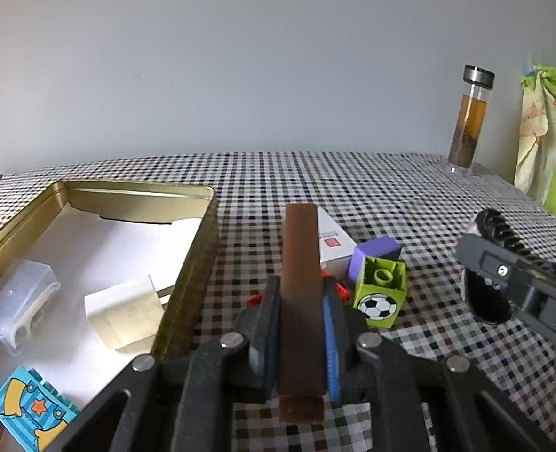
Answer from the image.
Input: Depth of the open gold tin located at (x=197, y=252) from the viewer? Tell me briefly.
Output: Measured from the camera, the open gold tin located at (x=197, y=252) is 184 mm away.
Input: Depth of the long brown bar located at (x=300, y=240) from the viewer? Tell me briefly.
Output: Measured from the camera, the long brown bar located at (x=300, y=240) is 123 mm away.
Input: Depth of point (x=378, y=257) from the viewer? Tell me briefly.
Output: Measured from the camera, point (x=378, y=257) is 194 mm away.
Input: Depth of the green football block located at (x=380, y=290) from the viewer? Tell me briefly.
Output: Measured from the camera, the green football block located at (x=380, y=290) is 166 mm away.
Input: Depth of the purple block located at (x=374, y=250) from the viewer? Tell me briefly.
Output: Measured from the camera, the purple block located at (x=374, y=250) is 199 mm away.
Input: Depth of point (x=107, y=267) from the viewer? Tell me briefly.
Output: Measured from the camera, point (x=107, y=267) is 210 mm away.
